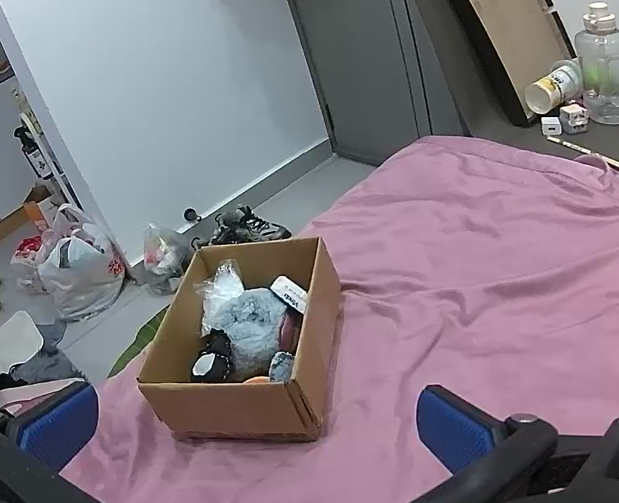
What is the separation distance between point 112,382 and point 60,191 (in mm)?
1372

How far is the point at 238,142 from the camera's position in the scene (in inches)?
68.22

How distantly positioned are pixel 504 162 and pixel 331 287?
37.1 cm

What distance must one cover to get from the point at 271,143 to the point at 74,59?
31.34 inches

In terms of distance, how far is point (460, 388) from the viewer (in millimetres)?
446

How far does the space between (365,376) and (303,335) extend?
0.097 m

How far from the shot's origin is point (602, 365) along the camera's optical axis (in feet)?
1.339

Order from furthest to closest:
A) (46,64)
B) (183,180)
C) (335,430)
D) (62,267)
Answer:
(183,180) > (62,267) > (46,64) > (335,430)

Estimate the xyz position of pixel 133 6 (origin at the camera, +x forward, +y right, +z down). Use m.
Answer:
(1.331, -0.522, -0.764)

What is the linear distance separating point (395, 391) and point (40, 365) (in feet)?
4.304

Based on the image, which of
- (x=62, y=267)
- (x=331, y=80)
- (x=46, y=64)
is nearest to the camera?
(x=46, y=64)

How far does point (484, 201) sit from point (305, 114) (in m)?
1.345

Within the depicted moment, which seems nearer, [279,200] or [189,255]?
[189,255]

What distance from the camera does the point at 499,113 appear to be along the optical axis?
0.928 metres

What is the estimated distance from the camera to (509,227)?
60.6 centimetres

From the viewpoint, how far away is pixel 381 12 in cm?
142.5

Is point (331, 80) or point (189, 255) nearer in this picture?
point (189, 255)

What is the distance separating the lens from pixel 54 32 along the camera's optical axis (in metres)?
1.202

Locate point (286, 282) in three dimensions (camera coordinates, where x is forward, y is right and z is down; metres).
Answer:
(0.525, -0.024, 0.033)

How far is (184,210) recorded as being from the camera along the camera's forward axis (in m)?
1.673

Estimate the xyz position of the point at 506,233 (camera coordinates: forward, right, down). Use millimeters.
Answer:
(601, 253, -24)

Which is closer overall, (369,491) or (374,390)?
(369,491)

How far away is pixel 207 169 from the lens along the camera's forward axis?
168.7 cm
